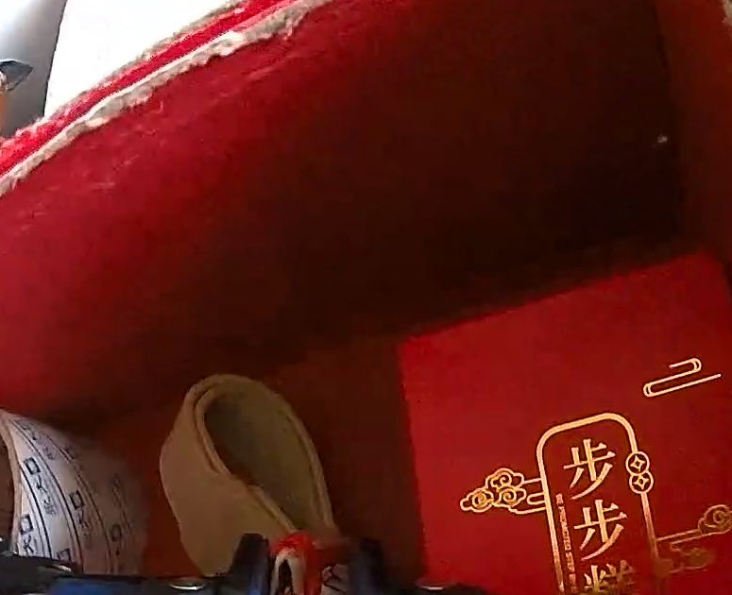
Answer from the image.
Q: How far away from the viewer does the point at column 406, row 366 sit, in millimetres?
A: 169 millimetres.
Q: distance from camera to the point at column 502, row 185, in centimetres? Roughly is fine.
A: 16 centimetres.
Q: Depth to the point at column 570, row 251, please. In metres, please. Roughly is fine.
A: 0.19 metres.
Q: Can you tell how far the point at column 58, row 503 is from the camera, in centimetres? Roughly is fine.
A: 20 centimetres.
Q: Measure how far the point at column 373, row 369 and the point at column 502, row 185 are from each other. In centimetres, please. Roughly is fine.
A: 8 centimetres.
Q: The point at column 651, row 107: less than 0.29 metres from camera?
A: Yes.
